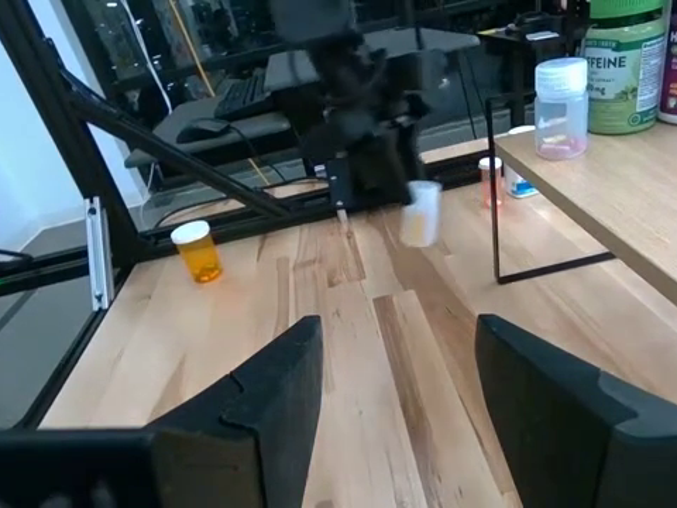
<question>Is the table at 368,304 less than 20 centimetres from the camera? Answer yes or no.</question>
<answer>No</answer>
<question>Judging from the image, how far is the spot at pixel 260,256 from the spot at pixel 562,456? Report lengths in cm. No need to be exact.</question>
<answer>57</answer>
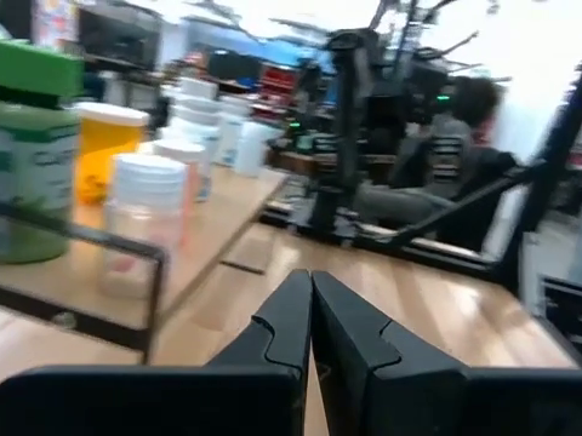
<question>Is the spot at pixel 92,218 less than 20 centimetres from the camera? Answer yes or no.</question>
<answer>No</answer>
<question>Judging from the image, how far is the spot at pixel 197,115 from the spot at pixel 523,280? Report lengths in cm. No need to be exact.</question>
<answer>63</answer>
